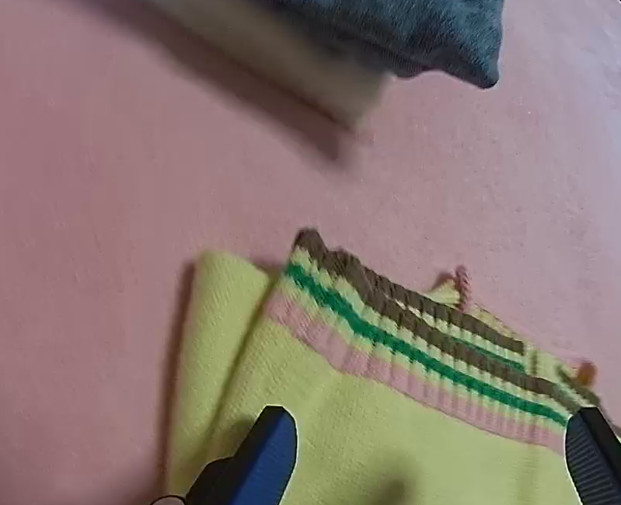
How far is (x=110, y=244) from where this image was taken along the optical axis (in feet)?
0.476

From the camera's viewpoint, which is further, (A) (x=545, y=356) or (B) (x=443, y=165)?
(B) (x=443, y=165)

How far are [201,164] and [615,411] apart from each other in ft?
1.043

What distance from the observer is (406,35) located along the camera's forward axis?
0.484 feet

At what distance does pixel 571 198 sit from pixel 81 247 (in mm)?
342

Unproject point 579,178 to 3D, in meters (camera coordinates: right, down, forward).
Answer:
(0.226, -0.068, 0.360)

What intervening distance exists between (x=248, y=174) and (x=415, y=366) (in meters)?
0.096

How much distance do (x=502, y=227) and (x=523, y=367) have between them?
9.3 cm

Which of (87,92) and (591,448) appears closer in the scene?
(591,448)

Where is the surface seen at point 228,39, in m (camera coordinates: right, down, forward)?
(-0.037, -0.086, 0.180)

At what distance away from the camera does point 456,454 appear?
16.3 centimetres

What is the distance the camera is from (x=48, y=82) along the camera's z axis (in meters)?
0.148

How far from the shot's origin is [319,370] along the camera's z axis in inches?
5.79

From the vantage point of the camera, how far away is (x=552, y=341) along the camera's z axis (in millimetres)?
256

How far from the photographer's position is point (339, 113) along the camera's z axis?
208 mm

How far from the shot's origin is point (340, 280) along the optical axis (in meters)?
0.163

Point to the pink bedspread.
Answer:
(1, 202)

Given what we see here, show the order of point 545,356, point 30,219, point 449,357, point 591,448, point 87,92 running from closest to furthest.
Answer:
point 591,448, point 30,219, point 87,92, point 449,357, point 545,356
